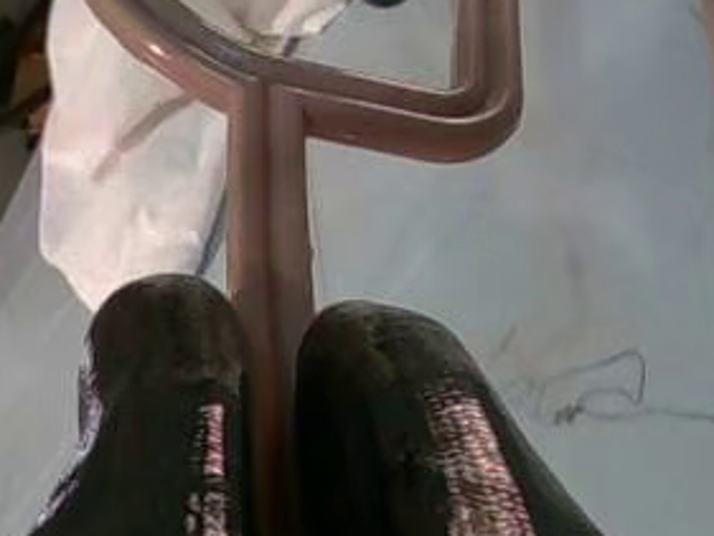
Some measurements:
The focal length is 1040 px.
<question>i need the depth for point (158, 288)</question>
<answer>Approx. 88 mm</answer>
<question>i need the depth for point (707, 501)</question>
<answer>Approx. 138 mm</answer>
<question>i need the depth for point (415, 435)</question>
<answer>Approx. 71 mm</answer>
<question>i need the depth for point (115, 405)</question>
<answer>Approx. 72 mm</answer>
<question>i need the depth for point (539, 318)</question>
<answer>Approx. 186 mm</answer>
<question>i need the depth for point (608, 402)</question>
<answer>Approx. 162 mm</answer>
